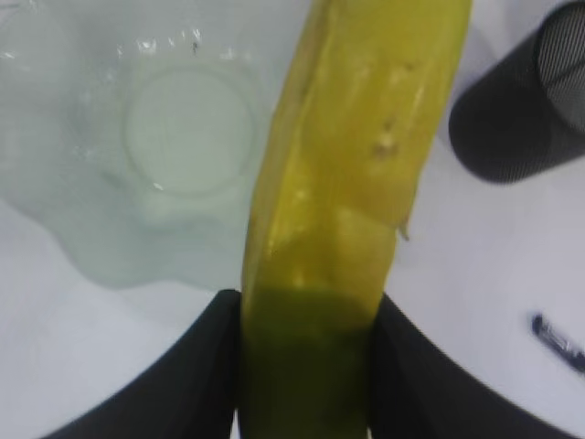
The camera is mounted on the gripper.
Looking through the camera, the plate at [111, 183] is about 311mm away.
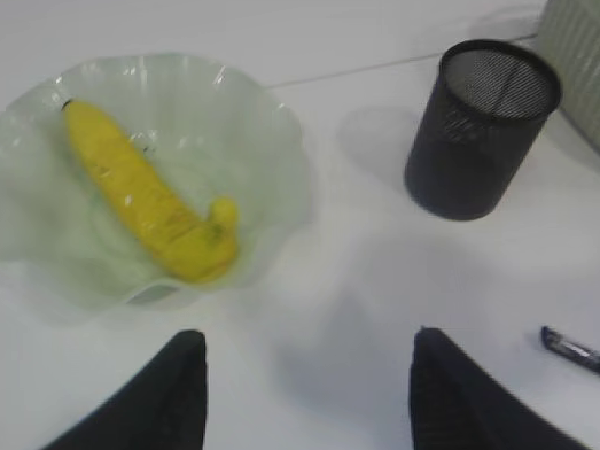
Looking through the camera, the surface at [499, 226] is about 435mm away.
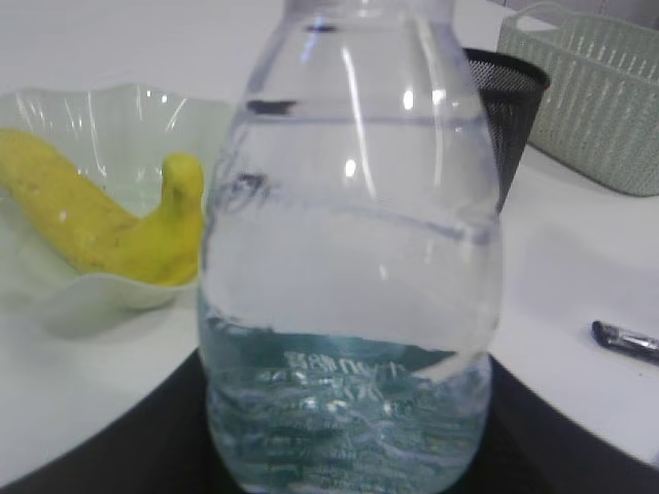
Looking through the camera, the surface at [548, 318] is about 287mm away.
